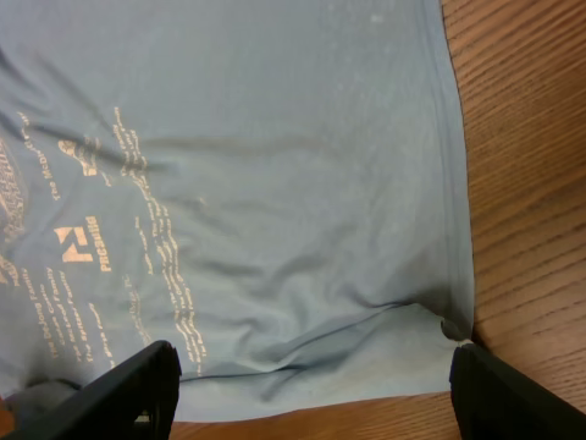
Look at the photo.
the point at 142,221 minus the point at 480,364 depth: 0.281 m.
the point at 5,114 vs the point at 320,29 nearer camera: The point at 320,29.
distance from camera to the point at 198,22: 0.283 m.
straight-line distance the point at 480,364 to the point at 198,22: 0.286 m.
